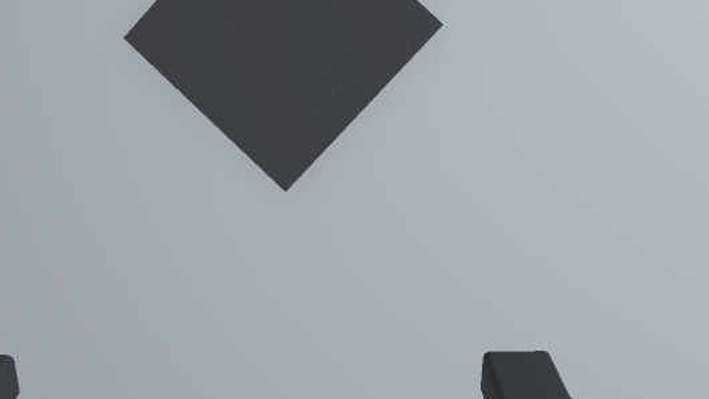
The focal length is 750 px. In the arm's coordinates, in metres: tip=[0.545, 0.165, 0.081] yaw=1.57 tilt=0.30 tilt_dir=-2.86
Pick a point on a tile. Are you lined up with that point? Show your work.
Tile: pixel (282, 30)
Where the gripper would land: (328, 212)
Gap right in the picture ≈ -0.015 m
Gap up in the picture ≈ 0.064 m
Picture right, in the arm's axes = (cos(yaw), sin(yaw)) = (cos(1.57), sin(1.57)) = (0.001, 1.000)
Picture up, in the arm's axes = (-sin(yaw), cos(yaw)) = (-1.000, 0.001)
Move = gap right × picture right + gap up × picture up = -0.015 × (0.001, 1.000) + 0.064 × (-1.000, 0.001) = (-0.064, -0.015) m
New position = tip + move = (0.545, 0.165) + (-0.064, -0.015) = (0.481, 0.150) m
Length of the move = √((-0.064)² + (-0.015)²) = 0.066 m
Lined up (within 0.02 m)? 0.066 ≥ 0.02, so no
